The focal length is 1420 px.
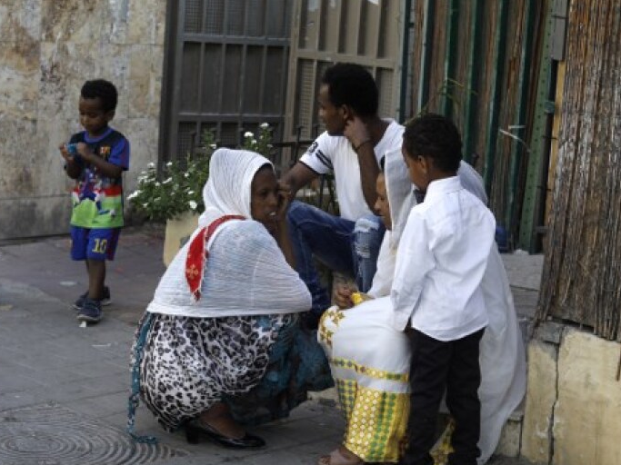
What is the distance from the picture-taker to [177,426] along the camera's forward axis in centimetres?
619

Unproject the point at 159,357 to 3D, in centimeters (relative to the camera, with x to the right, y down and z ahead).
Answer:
(-65, 54, 605)

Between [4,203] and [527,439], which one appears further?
[4,203]

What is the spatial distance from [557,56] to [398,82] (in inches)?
55.9

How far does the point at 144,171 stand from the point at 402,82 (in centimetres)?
256

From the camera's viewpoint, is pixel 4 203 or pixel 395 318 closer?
pixel 395 318

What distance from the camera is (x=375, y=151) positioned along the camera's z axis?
682cm

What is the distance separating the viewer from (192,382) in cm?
600

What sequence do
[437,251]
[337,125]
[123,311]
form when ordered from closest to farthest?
[437,251] < [337,125] < [123,311]

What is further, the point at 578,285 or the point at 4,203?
the point at 4,203

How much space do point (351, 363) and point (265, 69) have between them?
556 centimetres

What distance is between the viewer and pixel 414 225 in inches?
222

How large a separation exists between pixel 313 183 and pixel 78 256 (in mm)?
1528

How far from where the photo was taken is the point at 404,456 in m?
5.87

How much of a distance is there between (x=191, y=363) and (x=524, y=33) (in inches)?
128

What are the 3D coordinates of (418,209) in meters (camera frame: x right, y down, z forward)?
(0.43, -0.09, 5.68)

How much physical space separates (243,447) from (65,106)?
15.2 ft

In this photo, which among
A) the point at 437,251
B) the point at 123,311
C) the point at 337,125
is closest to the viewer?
the point at 437,251

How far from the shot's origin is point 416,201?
20.4ft

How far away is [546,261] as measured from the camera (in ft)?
19.5

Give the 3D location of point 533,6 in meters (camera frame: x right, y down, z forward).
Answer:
(1.27, -1.29, 8.14)

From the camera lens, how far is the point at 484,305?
5.78 meters

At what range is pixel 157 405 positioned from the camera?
20.0ft
